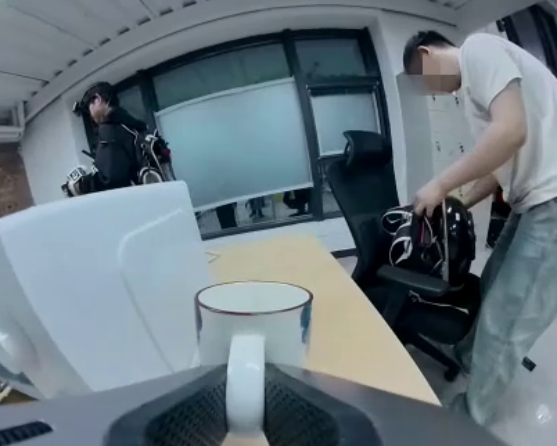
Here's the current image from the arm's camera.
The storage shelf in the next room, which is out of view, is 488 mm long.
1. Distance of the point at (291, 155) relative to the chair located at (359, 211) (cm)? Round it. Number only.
154
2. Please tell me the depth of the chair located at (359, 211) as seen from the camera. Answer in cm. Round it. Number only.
86
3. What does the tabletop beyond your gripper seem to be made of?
Wood or wood-look laminate
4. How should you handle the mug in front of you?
Grip it gently and keep it upright
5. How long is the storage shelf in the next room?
488 mm
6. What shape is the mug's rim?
The rim is round, appearing as an oval from this angle.
